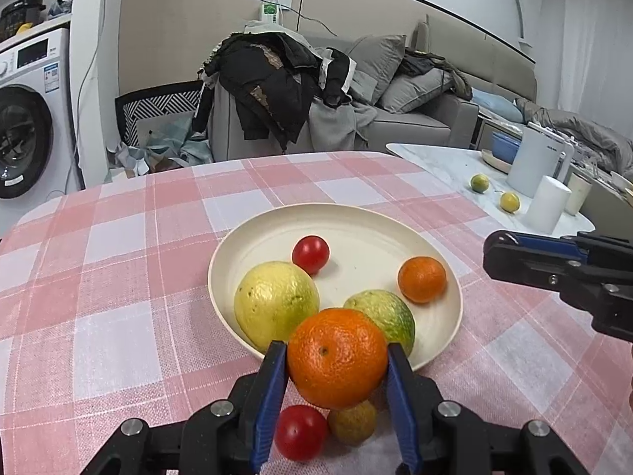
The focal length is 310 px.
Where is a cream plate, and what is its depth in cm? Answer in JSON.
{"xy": [369, 246], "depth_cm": 34.8}
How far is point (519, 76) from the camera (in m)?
2.726
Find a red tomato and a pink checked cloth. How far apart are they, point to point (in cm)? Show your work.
Red tomato: at (312, 253), depth ≈ 28.4 cm
Pink checked cloth: at (92, 325), depth ≈ 21.1 cm
Difference across the image ≈ 20.9 cm
Depth difference = 28.4 − 21.1 = 7.3 cm
Total distance = √(difference across the image² + depth difference²) = √(20.9² + 7.3²) = 22.1 cm
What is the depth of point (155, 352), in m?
0.210
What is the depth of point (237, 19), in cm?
153.4
